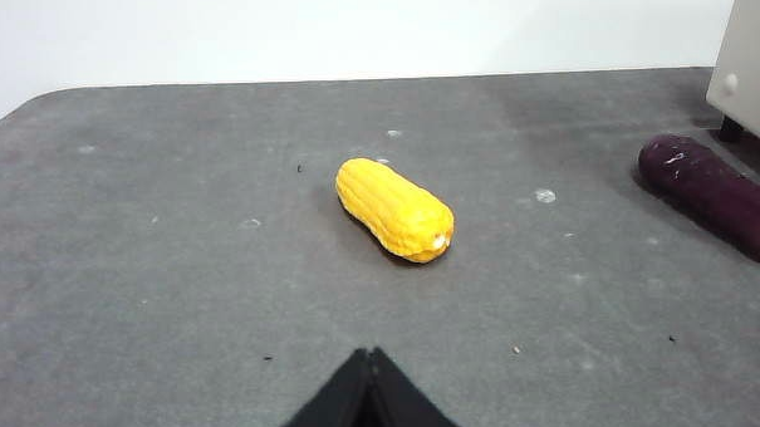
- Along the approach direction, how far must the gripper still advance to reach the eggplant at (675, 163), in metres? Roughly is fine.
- Around 0.32 metres.
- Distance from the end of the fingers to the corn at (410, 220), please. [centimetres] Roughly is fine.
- Around 24 centimetres.
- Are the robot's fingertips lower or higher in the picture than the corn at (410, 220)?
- Lower.
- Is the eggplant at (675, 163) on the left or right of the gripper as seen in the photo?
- Right.
